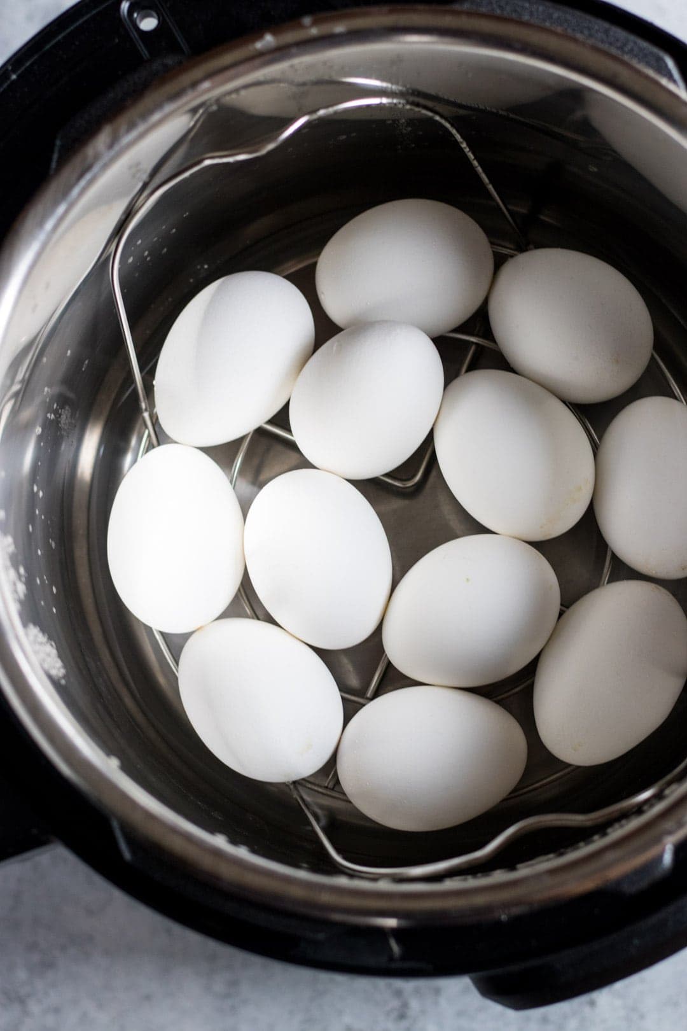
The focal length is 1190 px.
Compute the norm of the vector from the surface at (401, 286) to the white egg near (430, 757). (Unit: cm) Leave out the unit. 14.4
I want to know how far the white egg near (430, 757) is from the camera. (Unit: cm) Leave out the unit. 35.3
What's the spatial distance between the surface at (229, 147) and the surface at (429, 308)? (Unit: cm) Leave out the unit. 7.8
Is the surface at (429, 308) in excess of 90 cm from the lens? nope
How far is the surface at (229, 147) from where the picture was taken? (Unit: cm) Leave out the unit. 34.8
